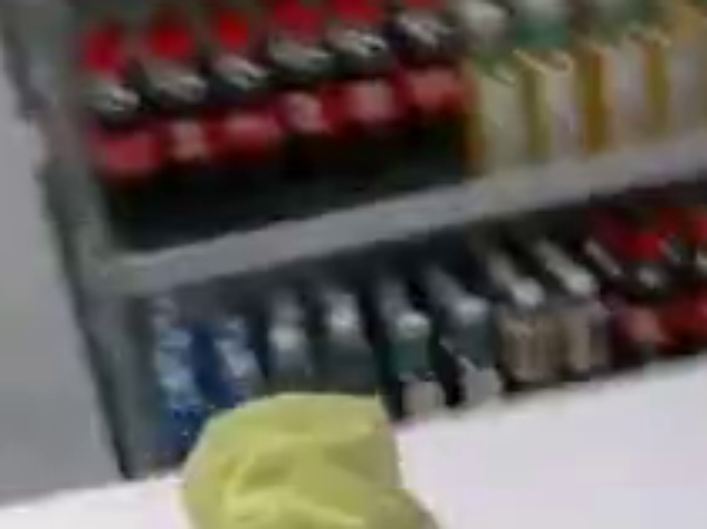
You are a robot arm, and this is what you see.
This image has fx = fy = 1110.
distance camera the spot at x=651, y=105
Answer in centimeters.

134.7 cm

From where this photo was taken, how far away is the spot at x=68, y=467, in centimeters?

199.2 cm

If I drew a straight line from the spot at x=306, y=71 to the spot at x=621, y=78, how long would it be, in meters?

0.366 m

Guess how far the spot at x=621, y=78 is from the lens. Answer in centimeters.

133.2 cm

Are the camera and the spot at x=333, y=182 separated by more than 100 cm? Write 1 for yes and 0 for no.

1

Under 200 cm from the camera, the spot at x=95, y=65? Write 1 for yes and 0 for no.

1

